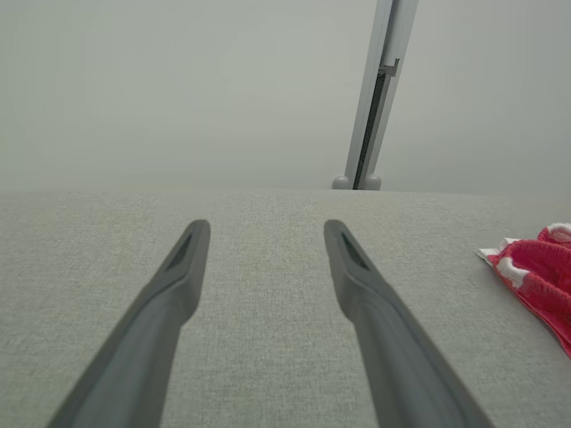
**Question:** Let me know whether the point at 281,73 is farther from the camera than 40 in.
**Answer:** No.

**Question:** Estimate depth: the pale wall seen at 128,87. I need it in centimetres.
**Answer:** It's 64.4 cm away.

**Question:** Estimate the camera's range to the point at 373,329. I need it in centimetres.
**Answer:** Depth: 7.0 cm.

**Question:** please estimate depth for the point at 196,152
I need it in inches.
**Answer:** 28.7 in from the camera.

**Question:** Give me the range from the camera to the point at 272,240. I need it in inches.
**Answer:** I'd estimate 11.5 in.

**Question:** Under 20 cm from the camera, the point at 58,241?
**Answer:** No.

